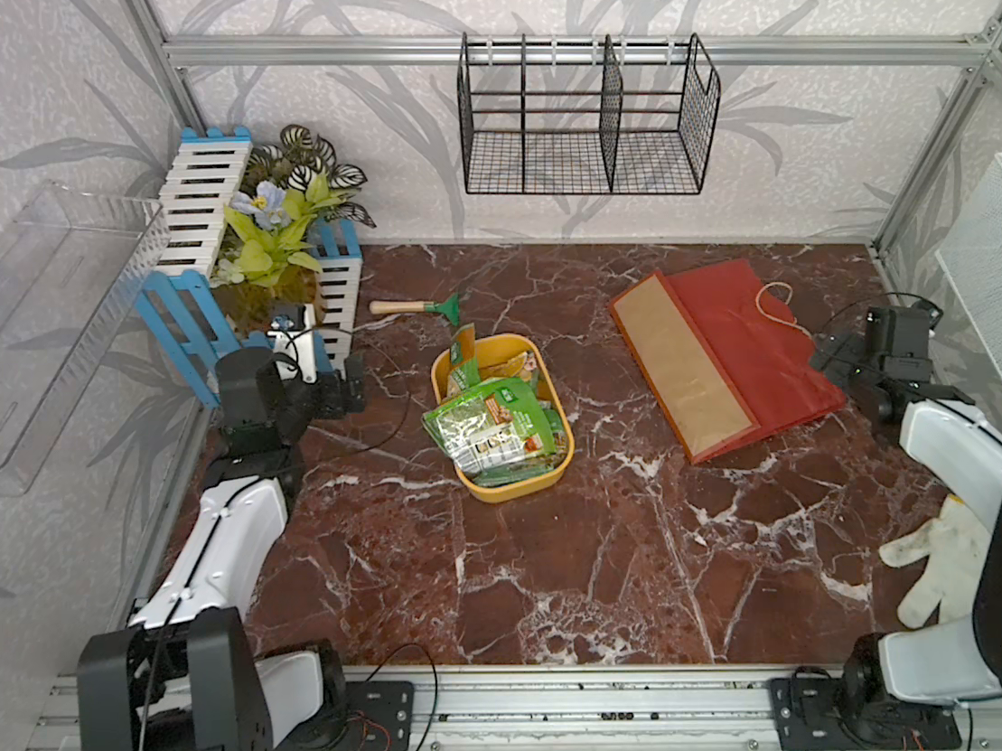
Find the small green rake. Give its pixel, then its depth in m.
(452, 309), 1.161 m
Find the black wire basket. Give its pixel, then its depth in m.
(534, 116), 1.078 m
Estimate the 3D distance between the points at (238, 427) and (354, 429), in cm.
34.5
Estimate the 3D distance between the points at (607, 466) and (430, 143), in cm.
59.5
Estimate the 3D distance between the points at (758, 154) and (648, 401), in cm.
46.9
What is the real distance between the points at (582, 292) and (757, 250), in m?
0.35
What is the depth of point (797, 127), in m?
1.10
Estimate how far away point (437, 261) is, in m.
1.21
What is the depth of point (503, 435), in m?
0.90
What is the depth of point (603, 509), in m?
0.92
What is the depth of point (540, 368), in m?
0.98
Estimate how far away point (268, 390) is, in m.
0.67
